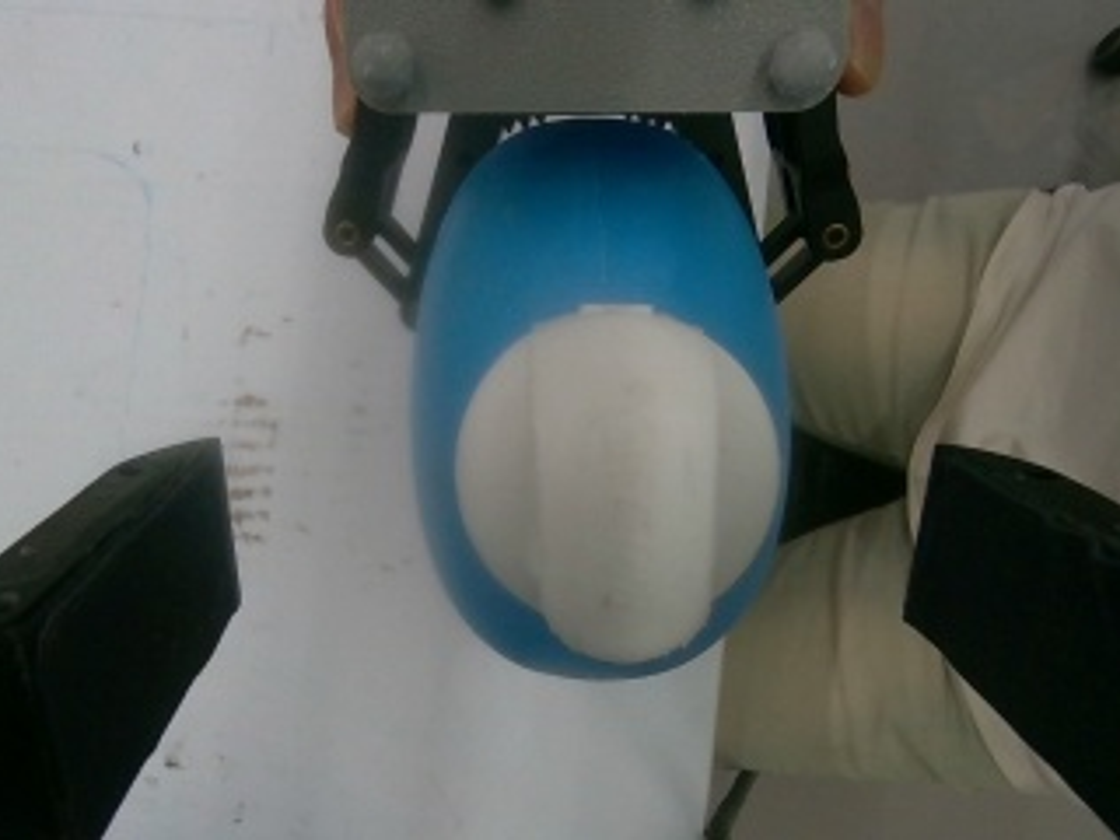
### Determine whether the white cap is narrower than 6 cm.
yep

